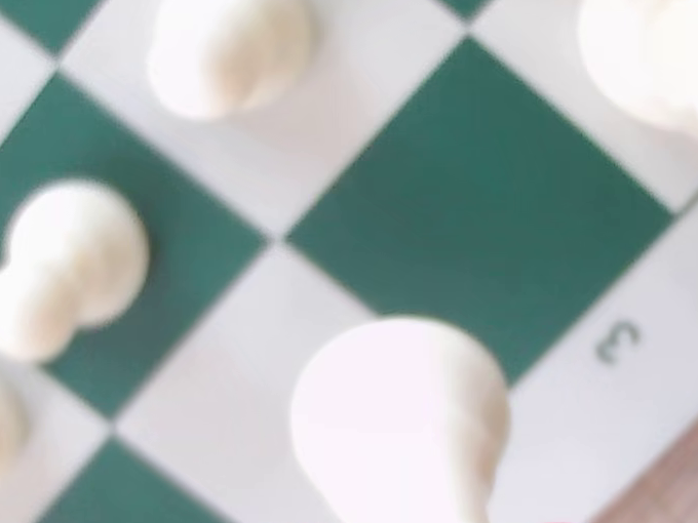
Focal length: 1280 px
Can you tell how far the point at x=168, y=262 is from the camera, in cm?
approx. 16.5 centimetres
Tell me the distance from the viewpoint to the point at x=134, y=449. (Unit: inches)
approx. 6.8 inches
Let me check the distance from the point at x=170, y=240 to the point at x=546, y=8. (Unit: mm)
approx. 56 millimetres
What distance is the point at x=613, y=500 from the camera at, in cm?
approx. 17.4 centimetres
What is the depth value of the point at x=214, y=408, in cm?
approx. 17.1 centimetres
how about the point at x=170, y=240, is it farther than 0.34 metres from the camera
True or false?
false
